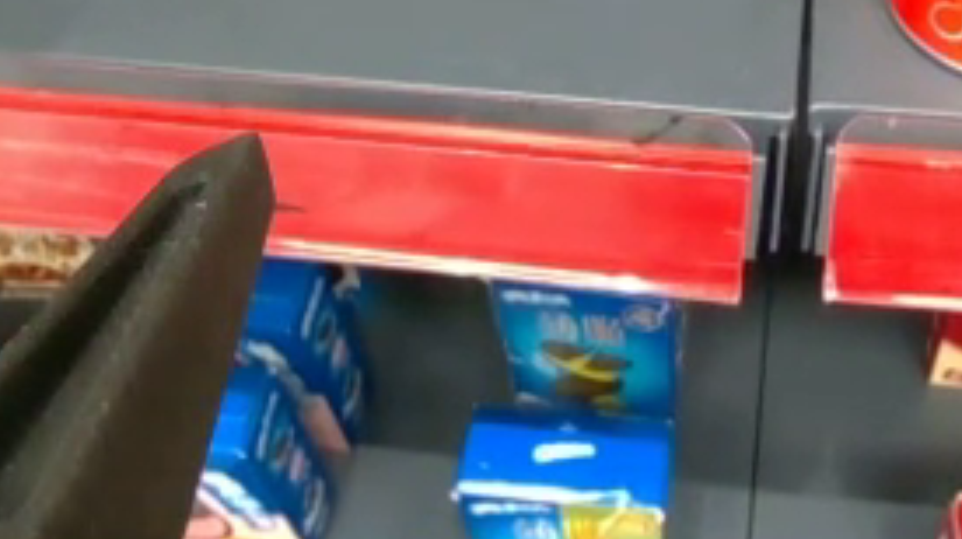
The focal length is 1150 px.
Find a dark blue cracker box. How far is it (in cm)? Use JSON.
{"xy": [564, 470], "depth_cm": 49.8}
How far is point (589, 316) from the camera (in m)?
0.56
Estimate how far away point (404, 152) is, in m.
0.28
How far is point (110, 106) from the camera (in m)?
0.29
